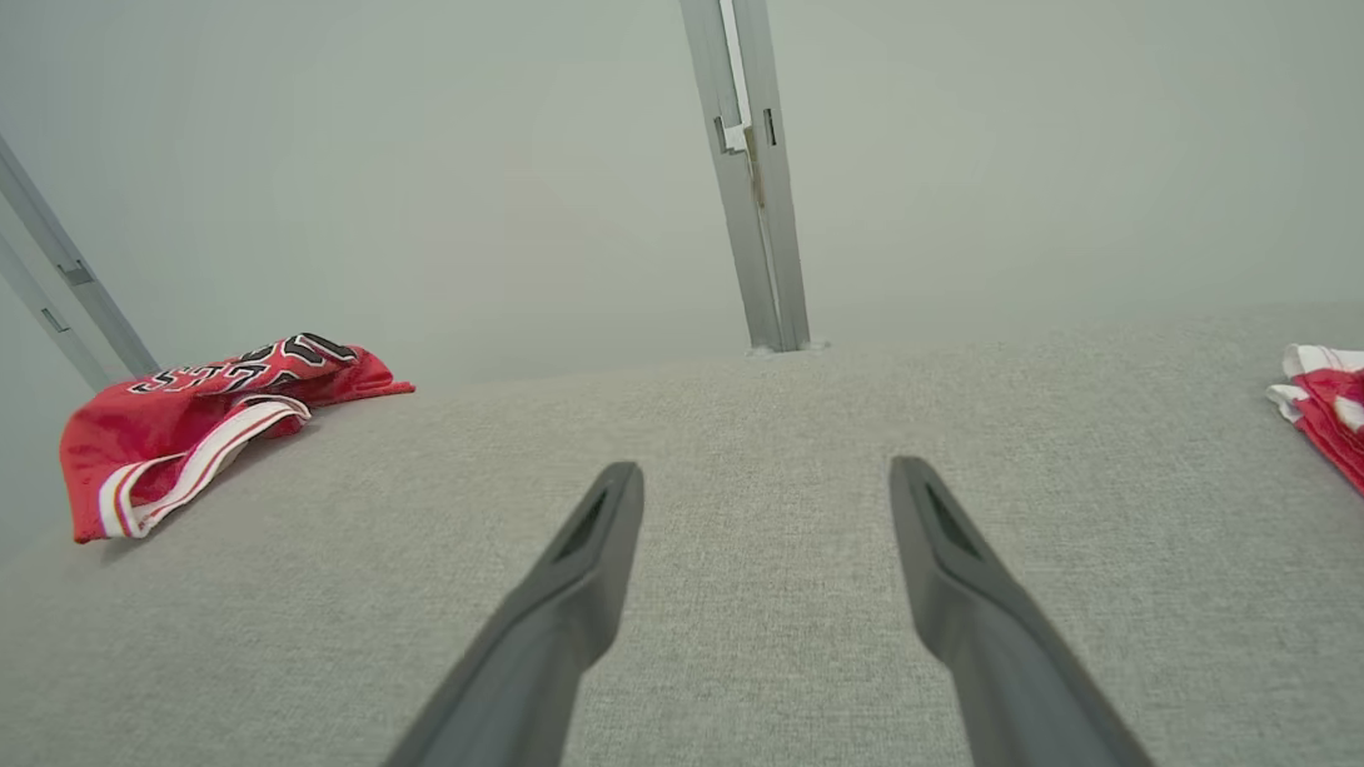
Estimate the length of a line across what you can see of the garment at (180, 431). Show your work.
Physical size ~ 21.5 cm
Opposite edges: (68, 493), (340, 345)
Size in pixels = sqrt((340 - 68)**2 + (493 - 345)**2) = 310 px
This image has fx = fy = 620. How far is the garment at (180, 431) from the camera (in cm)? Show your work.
Depth = focal length * physical size / size in pixels = 620 * 21.5 / 310 = 43.0 cm
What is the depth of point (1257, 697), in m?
0.179
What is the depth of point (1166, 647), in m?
0.198
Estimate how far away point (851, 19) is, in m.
0.571
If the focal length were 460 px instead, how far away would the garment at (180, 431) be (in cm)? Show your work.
Depth = focal length * physical size / size in pixels = 460 * 21.5 / 310 = 31.9 cm
